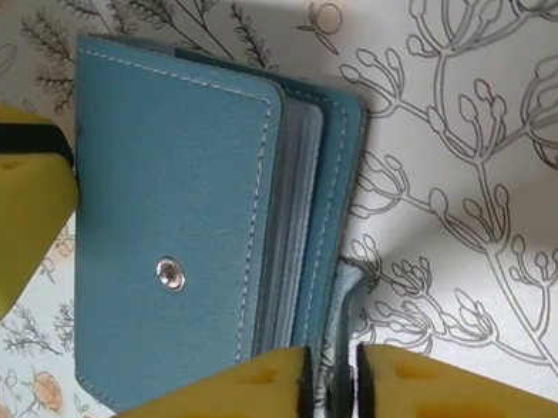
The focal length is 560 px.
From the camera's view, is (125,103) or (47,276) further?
(47,276)

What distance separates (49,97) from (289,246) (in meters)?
0.109

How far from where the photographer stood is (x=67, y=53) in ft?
0.580

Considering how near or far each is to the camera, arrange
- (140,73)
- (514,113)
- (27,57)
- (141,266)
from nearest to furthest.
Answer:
(514,113)
(140,73)
(141,266)
(27,57)

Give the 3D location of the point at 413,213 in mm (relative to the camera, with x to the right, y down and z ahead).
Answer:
(30, 1, 123)

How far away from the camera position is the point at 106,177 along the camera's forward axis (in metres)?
0.144

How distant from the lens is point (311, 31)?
0.125m

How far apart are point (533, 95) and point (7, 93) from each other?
6.92 inches

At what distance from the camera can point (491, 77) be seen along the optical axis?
0.105m

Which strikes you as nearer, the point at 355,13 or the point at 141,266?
the point at 355,13

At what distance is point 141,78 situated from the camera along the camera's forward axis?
0.127 m

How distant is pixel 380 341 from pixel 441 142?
0.172ft

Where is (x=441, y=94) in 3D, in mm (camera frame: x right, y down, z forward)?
(34, -24, 112)

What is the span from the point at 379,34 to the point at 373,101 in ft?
0.048

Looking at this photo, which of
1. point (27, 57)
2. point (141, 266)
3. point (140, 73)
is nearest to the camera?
point (140, 73)

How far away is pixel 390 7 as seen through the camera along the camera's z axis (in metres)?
0.113

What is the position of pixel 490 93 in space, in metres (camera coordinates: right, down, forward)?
(0.042, -0.023, 0.106)

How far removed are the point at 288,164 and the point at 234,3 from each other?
0.047m

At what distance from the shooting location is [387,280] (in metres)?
0.131

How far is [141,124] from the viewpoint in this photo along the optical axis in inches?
5.17

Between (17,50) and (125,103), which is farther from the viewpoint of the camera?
(17,50)

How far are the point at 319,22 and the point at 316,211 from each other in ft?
0.142

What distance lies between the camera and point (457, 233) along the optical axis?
0.118 meters
